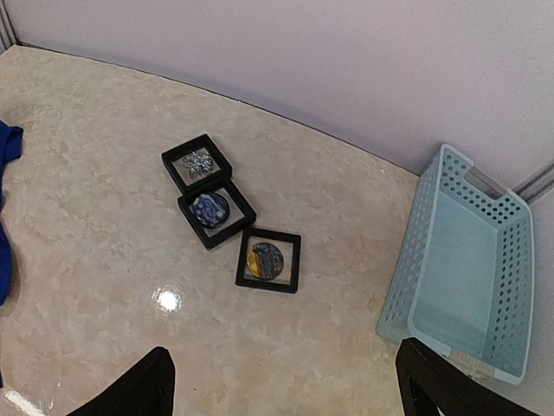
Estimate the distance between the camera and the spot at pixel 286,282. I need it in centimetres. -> roughly 33.1cm
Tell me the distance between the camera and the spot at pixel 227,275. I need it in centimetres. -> roughly 32.2cm
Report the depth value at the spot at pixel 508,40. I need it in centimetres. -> roughly 23.7cm
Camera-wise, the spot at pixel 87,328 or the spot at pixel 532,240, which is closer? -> the spot at pixel 87,328
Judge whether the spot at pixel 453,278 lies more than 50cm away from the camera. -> nope
